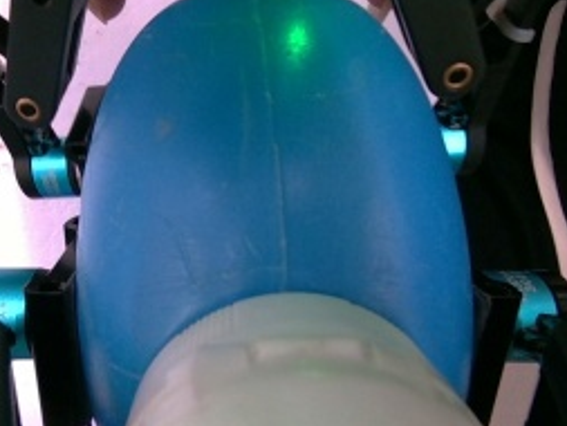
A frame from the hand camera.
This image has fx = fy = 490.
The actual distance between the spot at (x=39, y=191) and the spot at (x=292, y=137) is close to 86 mm.
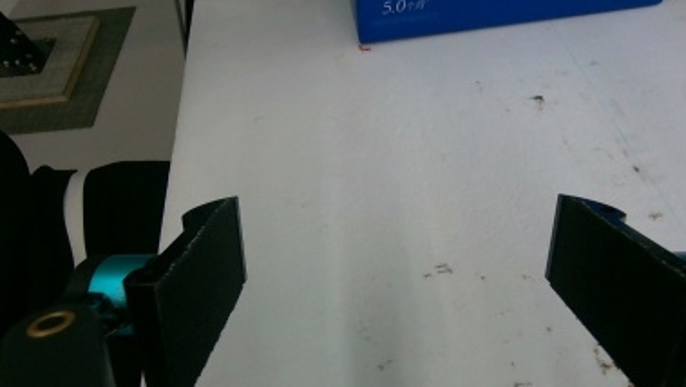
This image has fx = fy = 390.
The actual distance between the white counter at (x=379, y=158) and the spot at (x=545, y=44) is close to 163 mm.
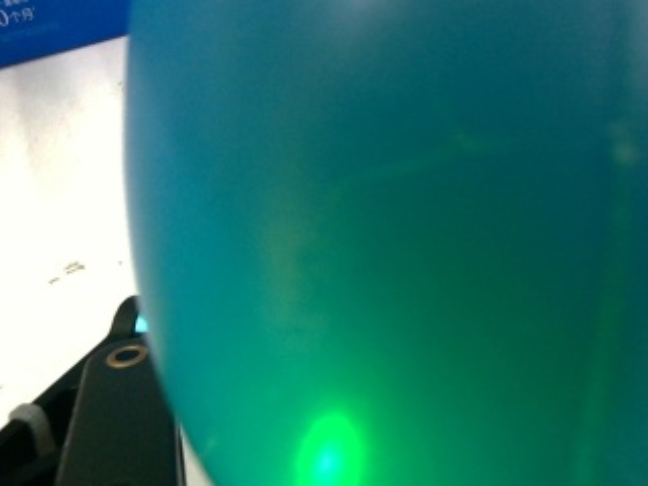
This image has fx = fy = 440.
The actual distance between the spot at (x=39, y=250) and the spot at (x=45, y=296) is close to 28 mm.
